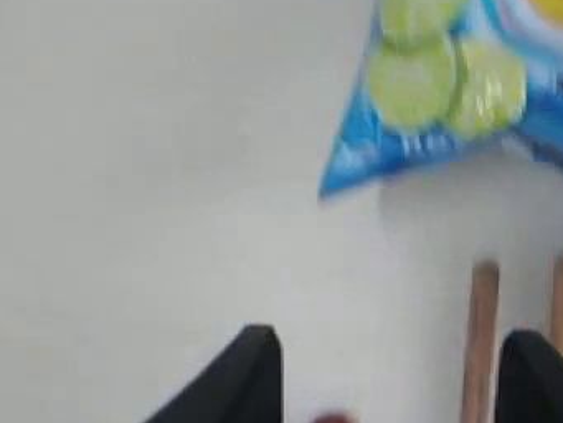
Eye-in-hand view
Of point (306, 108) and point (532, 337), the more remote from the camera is point (306, 108).
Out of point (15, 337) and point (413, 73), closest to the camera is point (413, 73).
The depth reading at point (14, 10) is 28 centimeters.
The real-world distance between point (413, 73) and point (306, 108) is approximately 6 centimeters.
